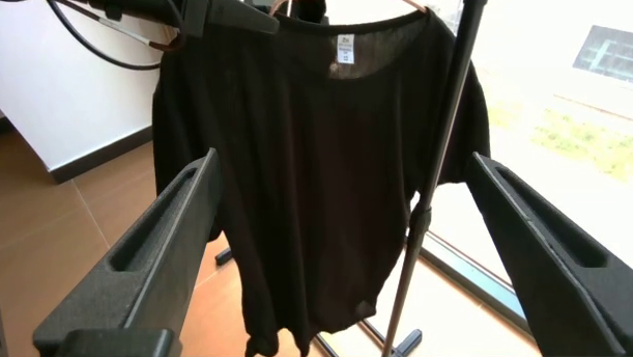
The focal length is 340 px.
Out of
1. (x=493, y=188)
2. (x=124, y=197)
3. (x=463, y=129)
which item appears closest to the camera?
(x=493, y=188)

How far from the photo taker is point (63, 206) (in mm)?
1616

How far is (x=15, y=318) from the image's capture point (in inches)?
47.44

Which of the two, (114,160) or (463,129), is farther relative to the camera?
(114,160)

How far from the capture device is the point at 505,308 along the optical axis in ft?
3.873

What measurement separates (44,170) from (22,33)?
0.713 metres

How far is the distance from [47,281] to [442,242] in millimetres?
1613

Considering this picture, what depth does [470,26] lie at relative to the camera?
297mm

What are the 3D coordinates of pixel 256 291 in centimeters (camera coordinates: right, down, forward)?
(-9.0, 17.0, 50.1)

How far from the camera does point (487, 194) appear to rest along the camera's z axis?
12.7cm

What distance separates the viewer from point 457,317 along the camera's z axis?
119.5cm

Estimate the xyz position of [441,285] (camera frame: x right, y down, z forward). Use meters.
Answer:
(0.487, 0.417, 1.280)

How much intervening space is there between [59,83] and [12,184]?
59.6cm

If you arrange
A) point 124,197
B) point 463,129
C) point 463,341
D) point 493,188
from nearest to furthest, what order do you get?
1. point 493,188
2. point 463,129
3. point 463,341
4. point 124,197

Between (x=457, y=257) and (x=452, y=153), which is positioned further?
(x=457, y=257)

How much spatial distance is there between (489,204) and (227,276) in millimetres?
1372

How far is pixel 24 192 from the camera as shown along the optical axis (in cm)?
168.1

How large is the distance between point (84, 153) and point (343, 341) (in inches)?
68.09

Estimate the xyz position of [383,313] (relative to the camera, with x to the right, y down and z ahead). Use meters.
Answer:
(0.243, 0.489, 1.193)

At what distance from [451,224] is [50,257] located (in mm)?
1702

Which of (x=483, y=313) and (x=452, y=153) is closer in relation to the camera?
(x=452, y=153)

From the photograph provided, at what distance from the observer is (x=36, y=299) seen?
1.258 m

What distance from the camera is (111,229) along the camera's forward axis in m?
1.509
